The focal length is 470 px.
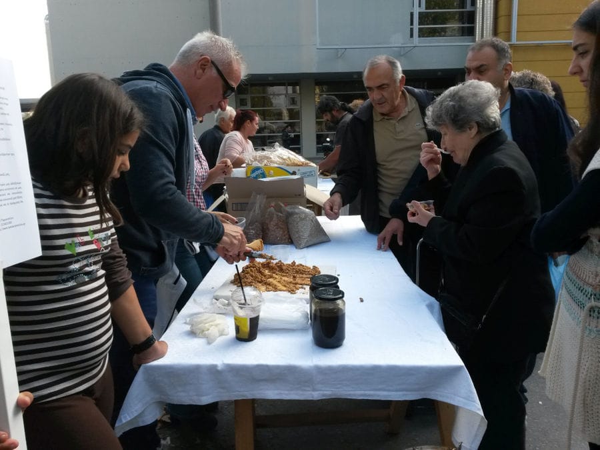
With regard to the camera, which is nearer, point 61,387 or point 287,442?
point 61,387

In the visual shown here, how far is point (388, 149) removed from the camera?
9.15 ft

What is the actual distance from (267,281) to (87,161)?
0.91m

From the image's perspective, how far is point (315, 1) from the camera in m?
10.2

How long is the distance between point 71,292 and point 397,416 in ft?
5.63

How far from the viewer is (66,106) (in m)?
1.13

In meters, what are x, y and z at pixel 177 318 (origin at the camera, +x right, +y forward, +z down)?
(-0.41, 1.60, 0.32)

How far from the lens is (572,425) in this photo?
134 centimetres

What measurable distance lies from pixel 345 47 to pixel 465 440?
1019cm

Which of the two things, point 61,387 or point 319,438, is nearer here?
point 61,387

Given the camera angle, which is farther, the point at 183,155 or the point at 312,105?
the point at 312,105

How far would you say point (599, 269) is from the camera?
4.15 ft

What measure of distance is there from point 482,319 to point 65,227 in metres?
1.40

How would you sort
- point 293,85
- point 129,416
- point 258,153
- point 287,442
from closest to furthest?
point 129,416 < point 287,442 < point 258,153 < point 293,85

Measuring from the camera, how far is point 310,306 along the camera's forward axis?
5.02ft

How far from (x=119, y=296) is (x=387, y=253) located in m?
1.41

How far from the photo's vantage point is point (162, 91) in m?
1.63

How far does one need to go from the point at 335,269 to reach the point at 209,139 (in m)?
3.24

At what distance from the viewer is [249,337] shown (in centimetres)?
141

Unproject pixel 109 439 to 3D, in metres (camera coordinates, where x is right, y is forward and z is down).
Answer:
(-0.47, 1.15, 0.52)

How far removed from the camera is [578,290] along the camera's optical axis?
135 cm

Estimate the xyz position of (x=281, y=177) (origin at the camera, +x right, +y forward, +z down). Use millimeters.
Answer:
(-106, 2715, -273)

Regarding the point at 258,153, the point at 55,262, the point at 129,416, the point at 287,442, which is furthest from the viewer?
the point at 258,153
